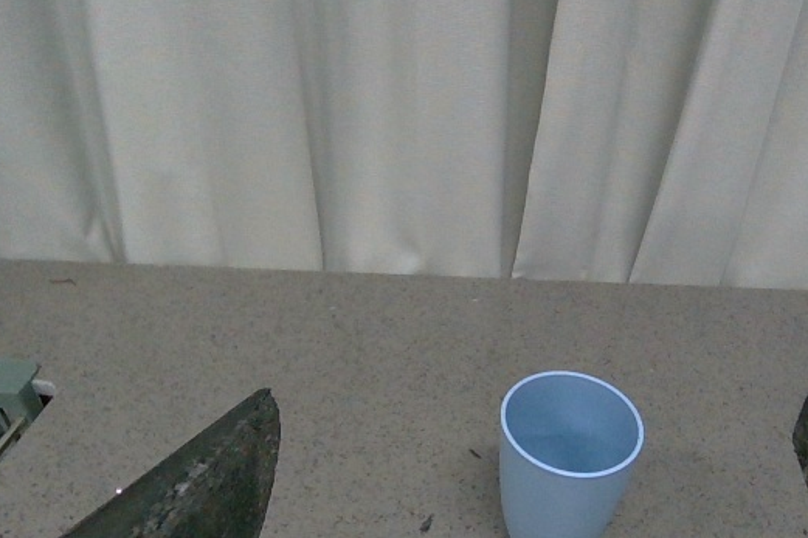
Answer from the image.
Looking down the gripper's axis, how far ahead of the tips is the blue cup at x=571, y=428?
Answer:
That'd be 0.223 m.
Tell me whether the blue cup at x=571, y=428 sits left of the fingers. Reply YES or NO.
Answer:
NO.
